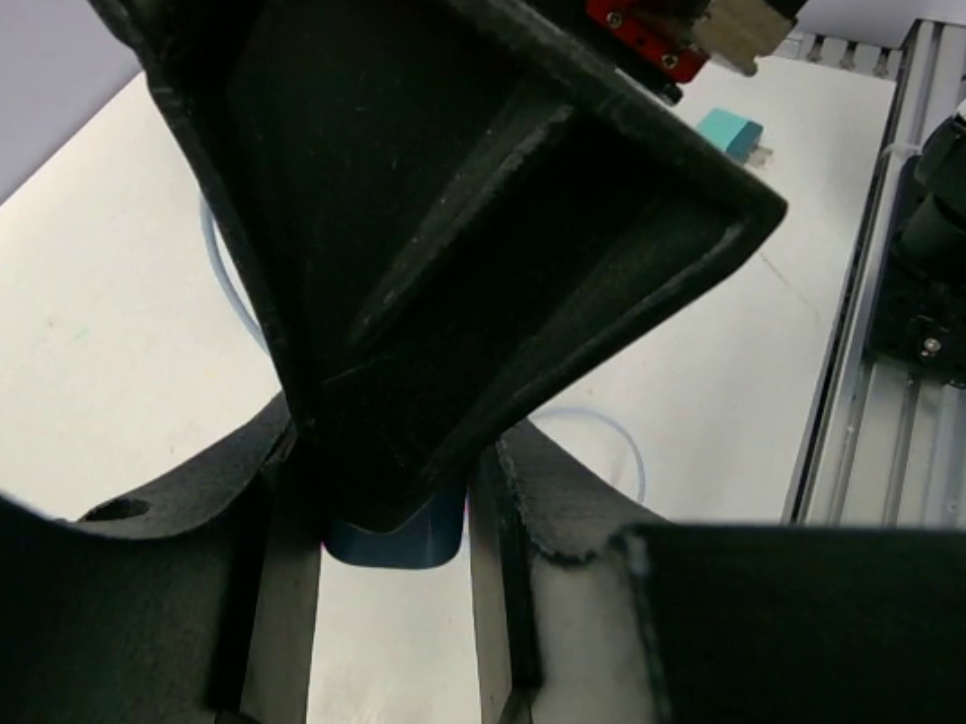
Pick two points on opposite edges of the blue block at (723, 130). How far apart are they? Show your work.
Actual size ≈ 4.7 cm
Edges: (703, 120), (755, 145)
Size in the image = √((755 - 703)² + (145 - 120)²) = 58 px
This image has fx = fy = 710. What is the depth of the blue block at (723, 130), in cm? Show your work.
Distance = focal length × actual size / size in the image = 710 × 4.7 / 58 = 57.5 cm
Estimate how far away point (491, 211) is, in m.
0.076
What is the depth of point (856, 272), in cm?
51.9
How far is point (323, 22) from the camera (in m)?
0.073
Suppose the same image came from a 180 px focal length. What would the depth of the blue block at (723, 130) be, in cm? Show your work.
Distance = focal length × actual size / size in the image = 180 × 4.7 / 58 = 14.6 cm
